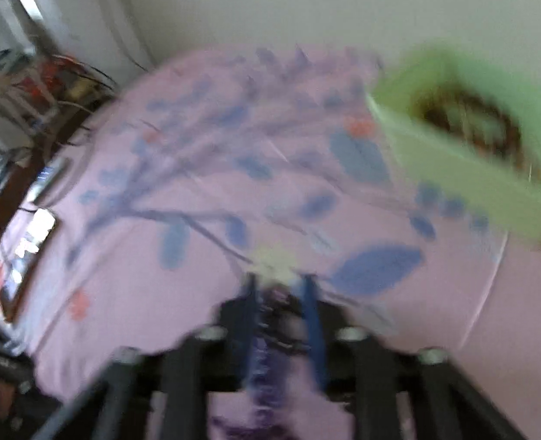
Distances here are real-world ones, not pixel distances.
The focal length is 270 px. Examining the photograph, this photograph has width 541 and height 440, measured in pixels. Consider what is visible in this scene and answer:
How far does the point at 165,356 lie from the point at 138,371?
0.035 feet

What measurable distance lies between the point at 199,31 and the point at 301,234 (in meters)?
0.461

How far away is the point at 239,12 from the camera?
31.7cm

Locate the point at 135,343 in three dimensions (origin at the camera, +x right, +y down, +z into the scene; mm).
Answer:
(-93, 84, 153)

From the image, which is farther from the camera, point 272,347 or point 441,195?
point 441,195

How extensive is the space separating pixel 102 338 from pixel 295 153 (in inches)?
8.39

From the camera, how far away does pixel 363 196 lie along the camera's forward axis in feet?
0.553

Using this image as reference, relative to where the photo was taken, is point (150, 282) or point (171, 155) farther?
point (171, 155)

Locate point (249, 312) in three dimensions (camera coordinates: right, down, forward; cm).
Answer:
(-0.8, 3.3, 9.2)

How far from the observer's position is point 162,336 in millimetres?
151

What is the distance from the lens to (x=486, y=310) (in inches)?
4.13

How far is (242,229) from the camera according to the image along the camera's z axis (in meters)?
0.179

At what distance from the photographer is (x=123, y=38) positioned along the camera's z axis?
488 millimetres

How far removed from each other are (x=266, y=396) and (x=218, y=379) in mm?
69

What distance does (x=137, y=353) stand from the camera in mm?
68

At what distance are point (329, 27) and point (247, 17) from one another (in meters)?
0.140

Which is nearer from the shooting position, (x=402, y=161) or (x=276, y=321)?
(x=276, y=321)

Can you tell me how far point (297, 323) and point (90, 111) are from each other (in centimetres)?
70.5

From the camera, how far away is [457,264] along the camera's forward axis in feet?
0.410

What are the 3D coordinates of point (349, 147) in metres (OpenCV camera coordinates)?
(0.061, -0.057, 0.197)

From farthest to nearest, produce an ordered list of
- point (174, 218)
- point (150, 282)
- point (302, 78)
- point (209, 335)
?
point (302, 78) > point (174, 218) > point (150, 282) > point (209, 335)

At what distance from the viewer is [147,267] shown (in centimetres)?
18.5

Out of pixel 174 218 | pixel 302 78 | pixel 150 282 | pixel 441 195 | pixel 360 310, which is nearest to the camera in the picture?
pixel 360 310
